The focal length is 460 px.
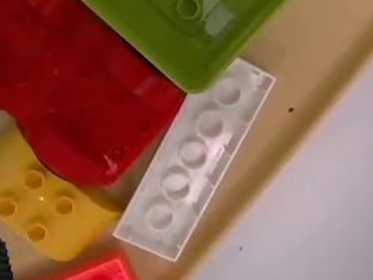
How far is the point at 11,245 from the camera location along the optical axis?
0.23 meters

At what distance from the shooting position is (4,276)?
0.10 m

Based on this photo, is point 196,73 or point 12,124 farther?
point 12,124

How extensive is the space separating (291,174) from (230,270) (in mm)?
58

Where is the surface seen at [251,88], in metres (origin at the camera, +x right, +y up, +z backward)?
(0.029, 0.023, -0.202)

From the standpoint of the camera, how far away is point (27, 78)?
0.18 meters

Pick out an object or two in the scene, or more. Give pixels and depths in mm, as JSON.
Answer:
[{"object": "white brick", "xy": [193, 160], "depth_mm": 209}, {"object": "yellow brick", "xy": [38, 200], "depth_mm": 201}]

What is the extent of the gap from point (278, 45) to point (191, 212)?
8.6cm

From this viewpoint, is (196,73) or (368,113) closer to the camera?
(196,73)

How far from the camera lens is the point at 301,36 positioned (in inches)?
8.19

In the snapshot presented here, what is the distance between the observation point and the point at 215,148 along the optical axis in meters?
0.21

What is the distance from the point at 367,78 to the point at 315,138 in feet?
0.13

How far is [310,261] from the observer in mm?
242

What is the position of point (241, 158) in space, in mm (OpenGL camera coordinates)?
(26, -9, -222)

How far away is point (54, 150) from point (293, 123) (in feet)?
0.35

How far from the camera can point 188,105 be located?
0.20 metres

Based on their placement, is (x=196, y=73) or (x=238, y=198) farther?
(x=238, y=198)

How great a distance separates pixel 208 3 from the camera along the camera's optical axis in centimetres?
17.9
